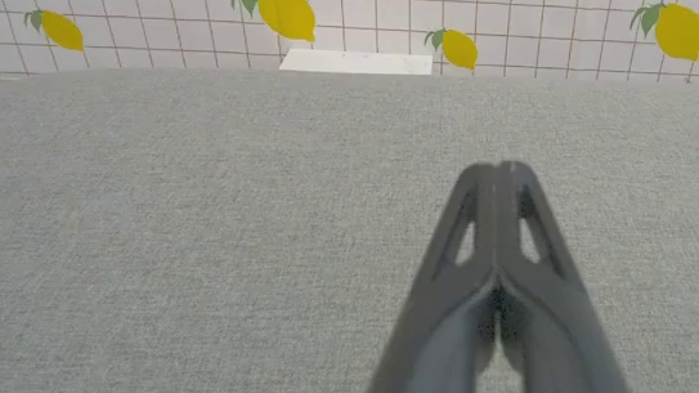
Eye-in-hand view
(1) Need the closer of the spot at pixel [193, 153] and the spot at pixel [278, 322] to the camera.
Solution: The spot at pixel [278, 322].
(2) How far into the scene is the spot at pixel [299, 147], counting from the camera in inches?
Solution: 14.1in.
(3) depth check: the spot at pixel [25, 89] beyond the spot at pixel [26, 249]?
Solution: Yep.
